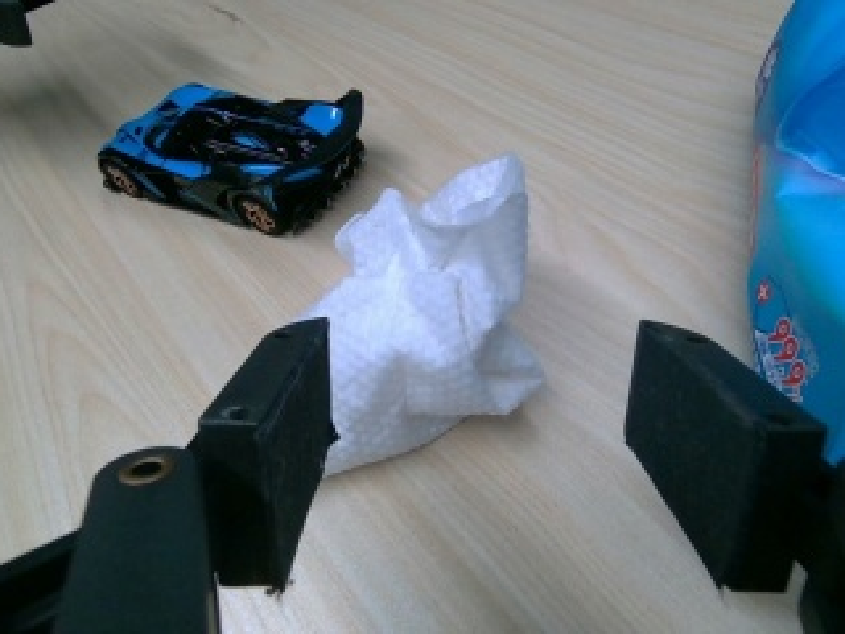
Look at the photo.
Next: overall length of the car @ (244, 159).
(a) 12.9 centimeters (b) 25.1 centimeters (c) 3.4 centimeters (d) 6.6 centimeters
a
